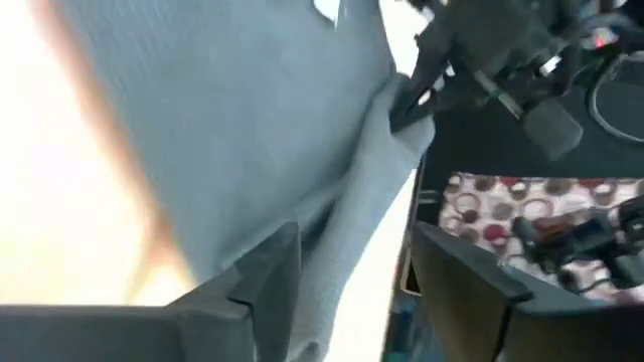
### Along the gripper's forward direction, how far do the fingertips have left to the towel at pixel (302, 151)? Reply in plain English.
Approximately 105mm.

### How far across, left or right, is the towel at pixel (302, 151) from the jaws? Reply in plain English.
It comes to 25mm to the left.

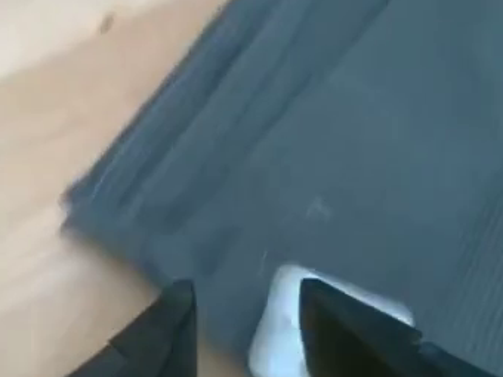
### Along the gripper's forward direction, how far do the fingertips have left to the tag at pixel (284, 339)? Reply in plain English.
Approximately 38mm.

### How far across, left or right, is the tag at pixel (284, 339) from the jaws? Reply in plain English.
It comes to 17mm to the right.

